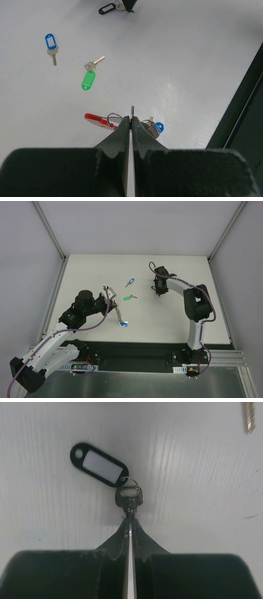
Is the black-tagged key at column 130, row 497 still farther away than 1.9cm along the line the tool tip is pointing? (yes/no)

No.

